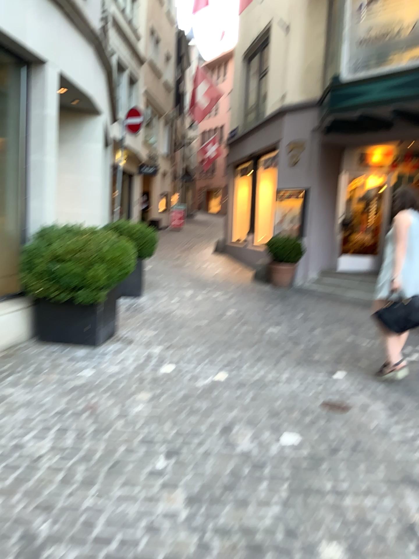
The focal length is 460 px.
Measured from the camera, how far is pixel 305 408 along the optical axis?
11.0 feet

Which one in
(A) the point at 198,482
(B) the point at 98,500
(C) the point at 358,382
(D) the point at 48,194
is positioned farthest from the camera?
(D) the point at 48,194

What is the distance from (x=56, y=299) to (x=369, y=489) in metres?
3.00

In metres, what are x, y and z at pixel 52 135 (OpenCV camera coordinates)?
(-1.59, -1.40, 4.71)

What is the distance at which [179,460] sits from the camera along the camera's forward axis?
2566 mm

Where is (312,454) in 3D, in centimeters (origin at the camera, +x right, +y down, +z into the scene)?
(62, 108, 277)

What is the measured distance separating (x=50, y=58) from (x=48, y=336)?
272 cm

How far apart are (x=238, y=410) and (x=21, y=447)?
4.73ft

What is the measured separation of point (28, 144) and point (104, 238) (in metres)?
1.12

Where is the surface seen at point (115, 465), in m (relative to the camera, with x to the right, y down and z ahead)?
(-0.49, 1.02, 2.46)

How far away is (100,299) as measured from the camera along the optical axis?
430 cm

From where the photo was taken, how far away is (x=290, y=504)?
2.26 meters

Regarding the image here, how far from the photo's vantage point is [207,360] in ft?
14.2

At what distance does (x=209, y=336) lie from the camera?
16.1ft

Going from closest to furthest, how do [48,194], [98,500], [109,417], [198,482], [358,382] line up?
[98,500] → [198,482] → [109,417] → [358,382] → [48,194]

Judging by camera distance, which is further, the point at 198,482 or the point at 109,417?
the point at 109,417

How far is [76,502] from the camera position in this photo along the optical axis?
2113mm

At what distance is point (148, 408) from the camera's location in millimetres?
3180

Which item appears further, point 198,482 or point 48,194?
point 48,194

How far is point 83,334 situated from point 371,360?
8.60 feet

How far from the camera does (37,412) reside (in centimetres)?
299

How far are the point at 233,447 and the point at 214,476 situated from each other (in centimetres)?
34
